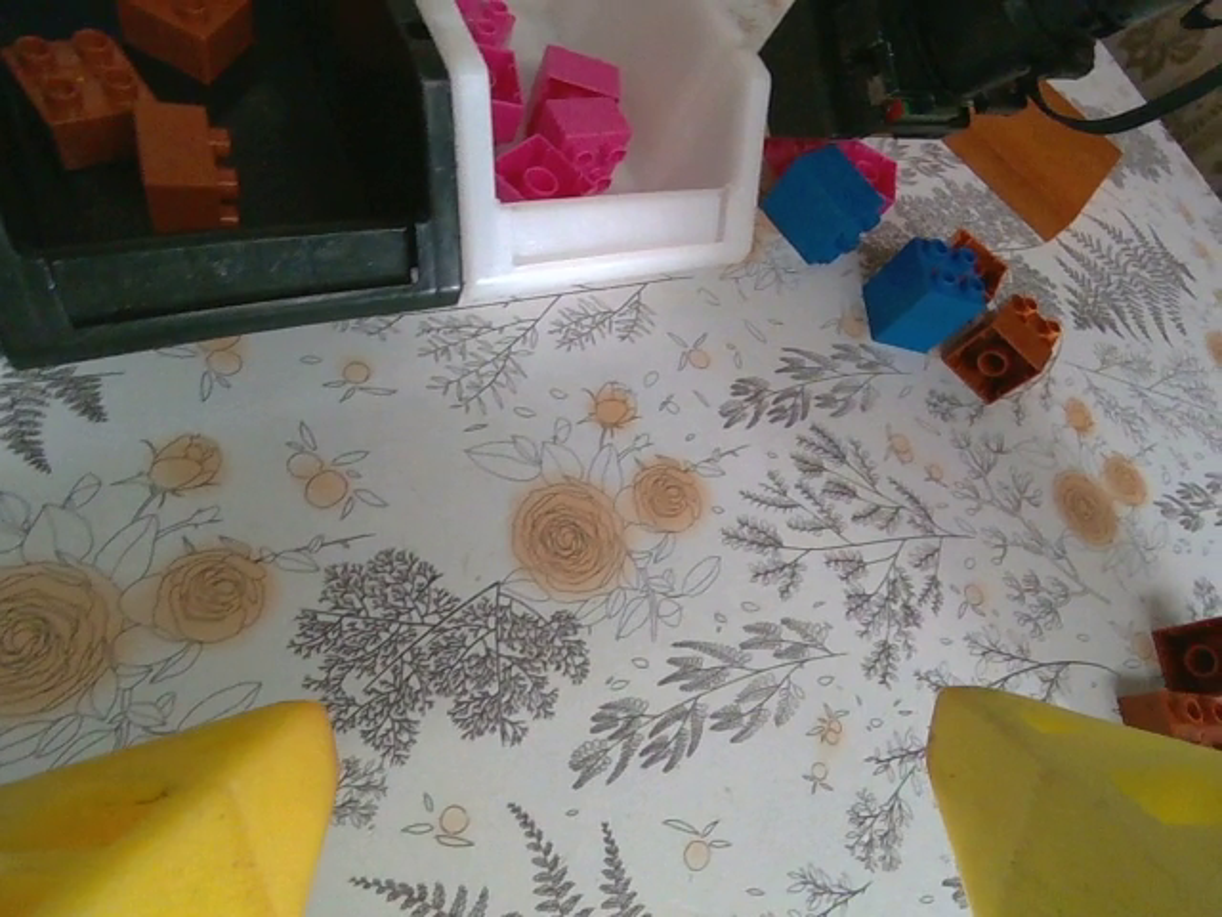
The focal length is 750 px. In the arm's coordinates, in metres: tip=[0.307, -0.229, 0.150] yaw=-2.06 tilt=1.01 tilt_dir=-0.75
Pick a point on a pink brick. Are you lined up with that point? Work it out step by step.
Pink brick: pixel (569, 75)
Going straight down, the gripper lands at: (449, 808)
Gap right in the image: about 0.013 m
Gap up in the image: about 0.262 m
Image right, in the arm's axes = (cos(yaw), sin(yaw)) = (cos(-2.06), sin(-2.06)) = (-0.470, -0.883)
Image up, in the arm's axes = (-sin(yaw), cos(yaw)) = (0.883, -0.470)
Move = gap right * image right + gap up * image up = 0.013 * (-0.470, -0.883) + 0.262 * (0.883, -0.470) = (0.225, -0.135) m
Goal = tip + move = (0.307, -0.229) + (0.225, -0.135) = (0.532, -0.364) m
Length of the move = sqrt(0.225^2 + (-0.135)^2) = 0.262 m
Lined up (within 0.02 m)? 0.262 >= 0.02, so no
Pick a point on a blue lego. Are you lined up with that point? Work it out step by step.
Blue lego: pixel (927, 295)
Going straight down, the gripper lands at: (449, 808)
Gap right in the image: about 0.176 m
Gap up in the image: about 0.200 m
Image right, in the arm's axes = (cos(yaw), sin(yaw)) = (cos(-2.06), sin(-2.06)) = (-0.470, -0.883)
Image up, in the arm's axes = (-sin(yaw), cos(yaw)) = (0.883, -0.470)
Move = gap right * image right + gap up * image up = 0.176 * (-0.470, -0.883) + 0.200 * (0.883, -0.470) = (0.094, -0.249) m
Goal = tip + move = (0.307, -0.229) + (0.094, -0.249) = (0.401, -0.478) m
Length of the move = sqrt(0.094^2 + (-0.249)^2) = 0.266 m
Lined up (within 0.02 m)? 0.266 >= 0.02, so no
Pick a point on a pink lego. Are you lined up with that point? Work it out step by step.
Pink lego: pixel (587, 128)
Going straight down, the gripper lands at: (449, 808)
Gap right in the image: about 0.020 m
Gap up in the image: about 0.234 m
Image right, in the arm's axes = (cos(yaw), sin(yaw)) = (cos(-2.06), sin(-2.06)) = (-0.470, -0.883)
Image up, in the arm's axes = (-sin(yaw), cos(yaw)) = (0.883, -0.470)
Move = gap right * image right + gap up * image up = 0.020 * (-0.470, -0.883) + 0.234 * (0.883, -0.470) = (0.197, -0.128) m
Goal = tip + move = (0.307, -0.229) + (0.197, -0.128) = (0.504, -0.357) m
Length of the move = sqrt(0.197^2 + (-0.128)^2) = 0.235 m
Lined up (within 0.02 m)? 0.235 >= 0.02, so no
